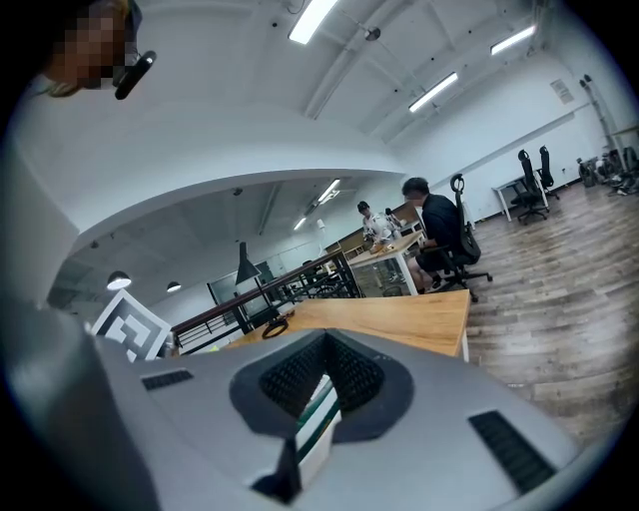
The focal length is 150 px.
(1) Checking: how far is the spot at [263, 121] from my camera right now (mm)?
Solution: 1652 millimeters
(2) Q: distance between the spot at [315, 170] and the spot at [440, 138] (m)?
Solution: 3.558 meters
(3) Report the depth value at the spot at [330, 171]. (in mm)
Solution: 2110 millimeters
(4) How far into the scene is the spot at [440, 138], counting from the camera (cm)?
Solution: 261.4 centimeters
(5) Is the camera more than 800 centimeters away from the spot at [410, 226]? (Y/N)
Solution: N
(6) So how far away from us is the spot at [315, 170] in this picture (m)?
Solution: 1.905 meters
